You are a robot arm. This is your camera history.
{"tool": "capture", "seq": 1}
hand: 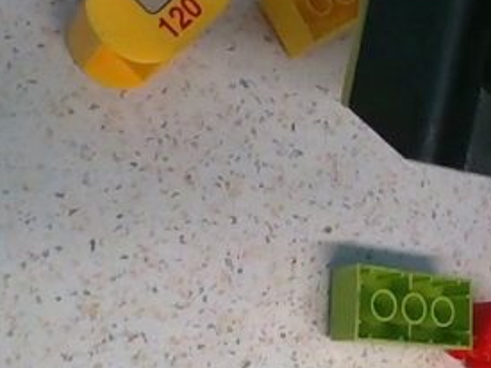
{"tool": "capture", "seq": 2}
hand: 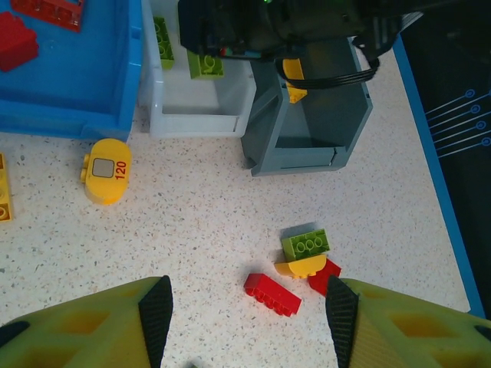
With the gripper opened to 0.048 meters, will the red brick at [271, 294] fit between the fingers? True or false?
True
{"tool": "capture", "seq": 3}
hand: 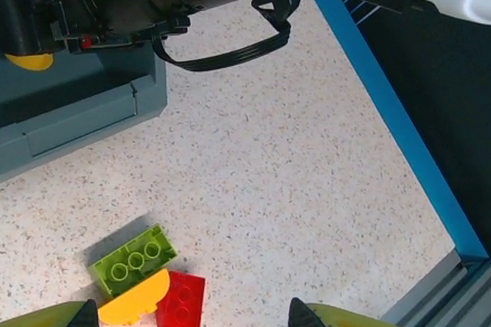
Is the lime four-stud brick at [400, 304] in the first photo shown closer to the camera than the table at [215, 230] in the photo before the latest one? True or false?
True
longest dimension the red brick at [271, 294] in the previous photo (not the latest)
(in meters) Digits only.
0.070
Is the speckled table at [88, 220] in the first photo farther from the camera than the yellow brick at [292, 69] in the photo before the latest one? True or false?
False
